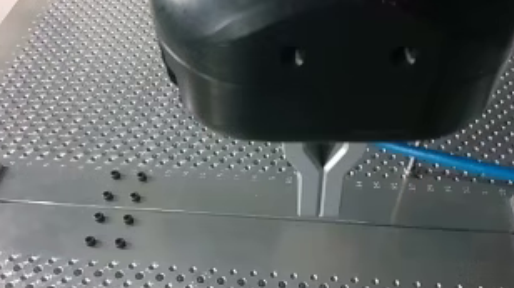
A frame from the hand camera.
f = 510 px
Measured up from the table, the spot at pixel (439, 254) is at 0.0cm.
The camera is 44.0cm above the table.
